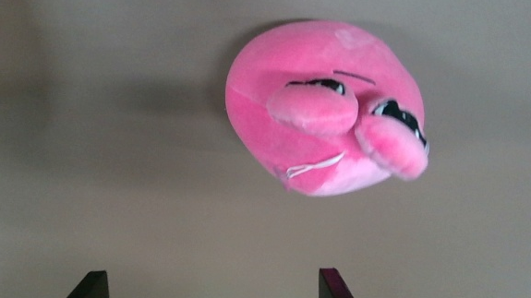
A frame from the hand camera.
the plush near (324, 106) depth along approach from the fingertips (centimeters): 6.4
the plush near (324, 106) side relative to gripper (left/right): right
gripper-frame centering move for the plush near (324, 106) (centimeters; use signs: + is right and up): 6.5, 7.7
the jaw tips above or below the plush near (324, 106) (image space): below
